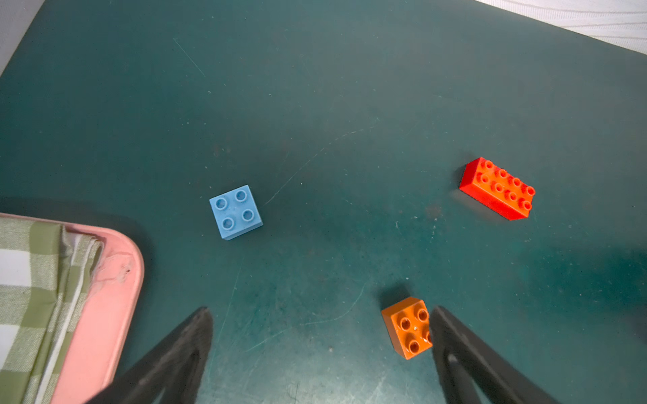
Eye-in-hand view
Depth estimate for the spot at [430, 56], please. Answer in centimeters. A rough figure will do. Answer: 28cm
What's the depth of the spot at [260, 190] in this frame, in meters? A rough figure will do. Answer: 0.21m
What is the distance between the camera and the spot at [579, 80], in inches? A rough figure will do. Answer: 12in
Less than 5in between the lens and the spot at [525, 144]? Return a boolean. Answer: false
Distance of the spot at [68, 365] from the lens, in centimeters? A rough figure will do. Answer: 15cm
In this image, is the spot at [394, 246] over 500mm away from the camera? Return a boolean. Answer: false
